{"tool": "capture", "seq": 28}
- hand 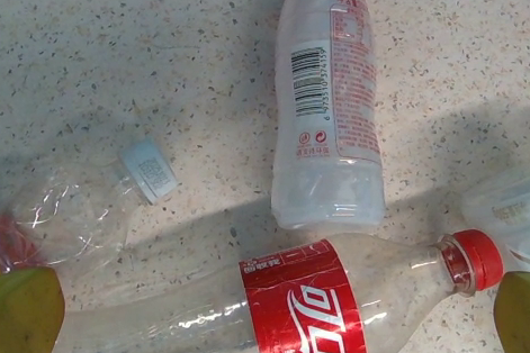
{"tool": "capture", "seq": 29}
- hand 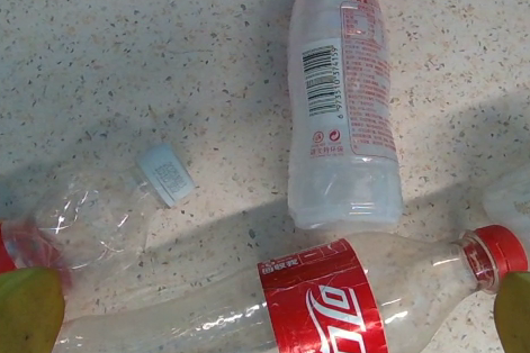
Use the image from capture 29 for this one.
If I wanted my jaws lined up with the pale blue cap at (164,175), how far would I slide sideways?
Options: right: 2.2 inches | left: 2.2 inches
left: 2.2 inches

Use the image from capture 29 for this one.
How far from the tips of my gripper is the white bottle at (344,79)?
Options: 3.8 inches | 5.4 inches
5.4 inches

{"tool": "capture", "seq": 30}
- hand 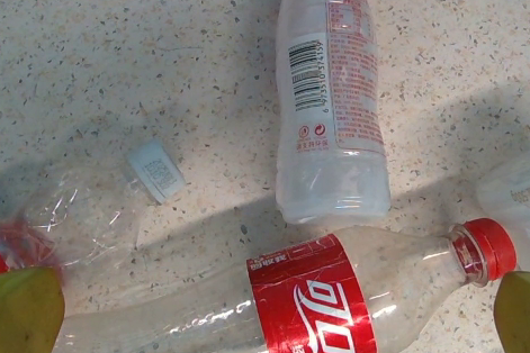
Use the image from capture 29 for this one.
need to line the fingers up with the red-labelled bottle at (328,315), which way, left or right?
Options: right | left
right

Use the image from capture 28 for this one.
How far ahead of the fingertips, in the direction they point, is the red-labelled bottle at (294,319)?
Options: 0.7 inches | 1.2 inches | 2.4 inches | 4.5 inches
2.4 inches

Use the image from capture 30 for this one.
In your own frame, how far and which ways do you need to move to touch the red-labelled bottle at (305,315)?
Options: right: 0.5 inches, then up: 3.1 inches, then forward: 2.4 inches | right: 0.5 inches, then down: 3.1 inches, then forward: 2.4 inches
right: 0.5 inches, then down: 3.1 inches, then forward: 2.4 inches

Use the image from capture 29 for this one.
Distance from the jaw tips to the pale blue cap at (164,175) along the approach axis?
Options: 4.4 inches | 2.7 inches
4.4 inches

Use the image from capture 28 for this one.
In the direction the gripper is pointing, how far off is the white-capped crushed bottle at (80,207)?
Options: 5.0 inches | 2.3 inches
5.0 inches

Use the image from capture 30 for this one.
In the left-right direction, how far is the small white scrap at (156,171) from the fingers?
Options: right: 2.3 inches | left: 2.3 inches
left: 2.3 inches

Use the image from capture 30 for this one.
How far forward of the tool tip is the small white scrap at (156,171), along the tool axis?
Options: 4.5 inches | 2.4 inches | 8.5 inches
4.5 inches

